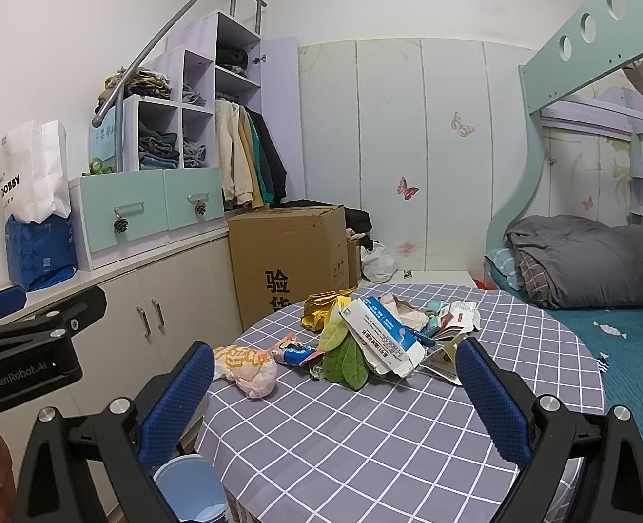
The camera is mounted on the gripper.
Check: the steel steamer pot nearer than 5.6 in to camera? No steel steamer pot in this image.
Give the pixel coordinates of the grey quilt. (x=586, y=262)
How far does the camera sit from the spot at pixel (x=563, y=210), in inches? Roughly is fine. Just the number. 54
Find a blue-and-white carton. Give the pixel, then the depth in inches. (x=382, y=333), 13 in
